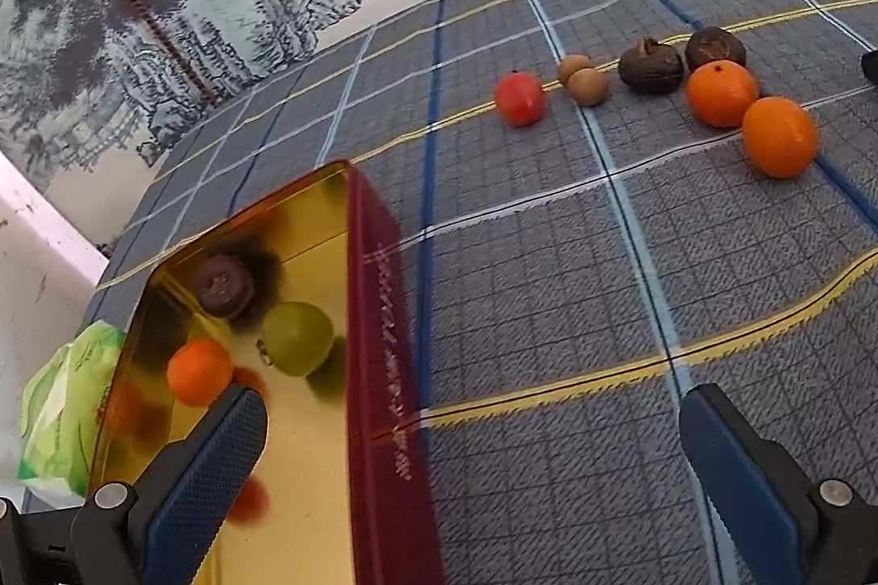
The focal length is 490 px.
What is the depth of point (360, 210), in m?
0.232
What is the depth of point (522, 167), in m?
0.276
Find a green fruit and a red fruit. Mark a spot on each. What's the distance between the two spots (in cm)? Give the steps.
Green fruit: at (297, 339), depth ≈ 21.5 cm
Red fruit: at (519, 98), depth ≈ 28.7 cm
Gap across the image ≈ 17.1 cm
Depth gap = 28.7 - 21.5 = 7.2 cm
Straight-line distance = √(gap across the image² + depth gap²) = √(17.1² + 7.2²) = 18.6 cm
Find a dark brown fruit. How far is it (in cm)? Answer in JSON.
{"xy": [226, 284], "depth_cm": 27.9}
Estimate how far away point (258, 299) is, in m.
0.293
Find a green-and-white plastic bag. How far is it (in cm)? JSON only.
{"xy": [64, 415], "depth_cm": 21.3}
